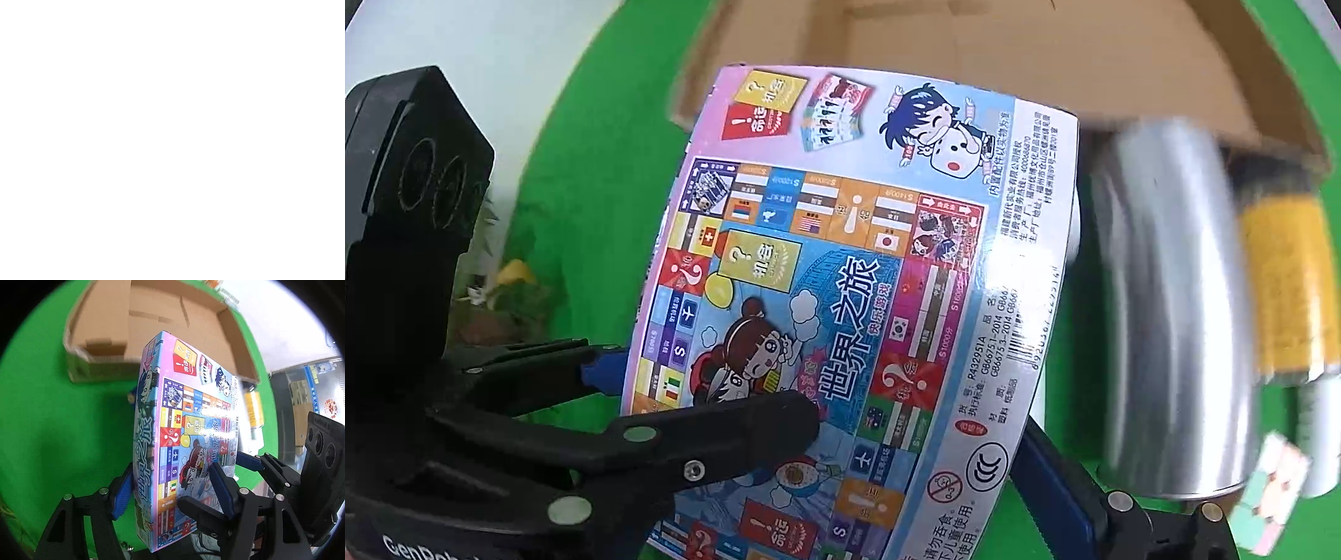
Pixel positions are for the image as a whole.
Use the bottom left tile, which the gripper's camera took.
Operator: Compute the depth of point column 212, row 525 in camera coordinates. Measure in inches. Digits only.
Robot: 2.5
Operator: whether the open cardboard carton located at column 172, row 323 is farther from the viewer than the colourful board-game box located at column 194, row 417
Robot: yes
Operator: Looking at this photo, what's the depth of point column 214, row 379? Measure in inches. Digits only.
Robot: 4.5
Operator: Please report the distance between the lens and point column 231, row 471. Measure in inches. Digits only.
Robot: 6.1
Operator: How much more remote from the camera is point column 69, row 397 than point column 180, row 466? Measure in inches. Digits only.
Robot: 1.9
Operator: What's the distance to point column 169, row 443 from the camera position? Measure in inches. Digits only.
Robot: 3.4
